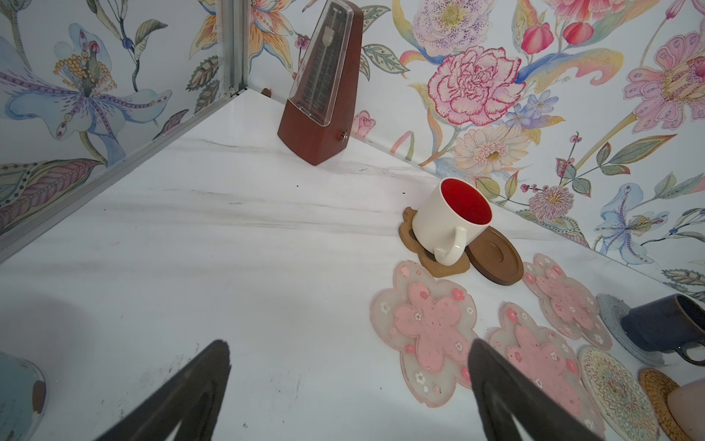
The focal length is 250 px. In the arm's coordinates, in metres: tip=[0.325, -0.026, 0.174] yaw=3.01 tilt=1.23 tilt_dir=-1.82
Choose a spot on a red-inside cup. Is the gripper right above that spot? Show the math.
Red-inside cup: pixel (466, 201)
Going straight down, the gripper lands at: (286, 413)
Error right in the picture ≈ 0.216 m
Error up in the picture ≈ 0.231 m
Picture right, in the arm's axes = (cos(yaw), sin(yaw)) = (cos(3.01), sin(3.01)) = (-0.991, 0.131)
Picture up, in the arm's axes = (-sin(yaw), cos(yaw)) = (-0.131, -0.991)
Move = error right × picture right + error up × picture up = 0.216 × (-0.991, 0.131) + 0.231 × (-0.131, -0.991) = (-0.244, -0.201) m
New position = tip + move = (0.325, -0.026) + (-0.244, -0.201) = (0.081, -0.227) m
Distance to move = √((-0.244)² + (-0.201)²) = 0.316 m
Lined up (within 0.02 m)? 0.316 ≥ 0.02, so no
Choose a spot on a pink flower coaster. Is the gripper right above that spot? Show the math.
Pink flower coaster: pixel (422, 314)
Going straight down, the gripper lands at: (286, 413)
Error right in the picture ≈ 0.153 m
Error up in the picture ≈ 0.096 m
Picture right, in the arm's axes = (cos(yaw), sin(yaw)) = (cos(3.01), sin(3.01)) = (-0.991, 0.131)
Picture up, in the arm's axes = (-sin(yaw), cos(yaw)) = (-0.131, -0.991)
Move = error right × picture right + error up × picture up = 0.153 × (-0.991, 0.131) + 0.096 × (-0.131, -0.991) = (-0.164, -0.075) m
New position = tip + move = (0.325, -0.026) + (-0.164, -0.075) = (0.161, -0.101) m
Distance to move = √((-0.164)² + (-0.075)²) = 0.180 m
Lined up (within 0.02 m)? 0.180 ≥ 0.02, so no
